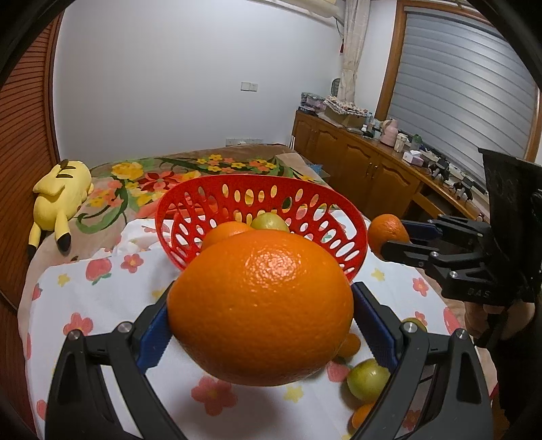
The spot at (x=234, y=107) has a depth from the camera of one hundred seventy-eight centimetres.
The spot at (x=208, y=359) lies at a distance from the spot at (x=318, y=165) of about one hundred ninety-five centimetres.
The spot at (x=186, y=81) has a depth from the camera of one hundred forty centimetres.
